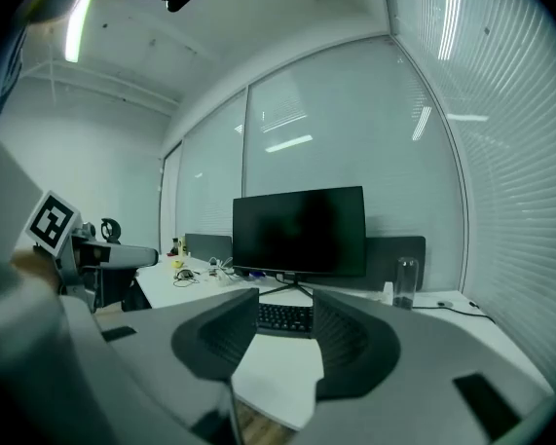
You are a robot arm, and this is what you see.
Q1. does the camera sit more than 40 cm from the spot at 315,127
Write 1 for yes and 0 for no.
A1. 1

Q2. I need the depth offset of the spot at 276,113 relative to the keyboard at 285,317, please. Use cm. Leave out the unit.
A2. 45.8

Q3. Can you tell how far the spot at 209,200 is from the camera? Use cm. Leave out the unit.
A3. 124.7

Q4. Tell me whether the spot at 155,203 is closer to the camera than the spot at 210,167. Write 1 for yes and 0 for no.
A4. 0

Q5. Depth comparison between the spot at 245,186 and the spot at 200,312: which is farther?
A5. spot at 245,186

Q6. Judging from the image, how far is the keyboard at 285,317 from the spot at 210,167? Use cm. Leave out the unit.
A6. 132.9

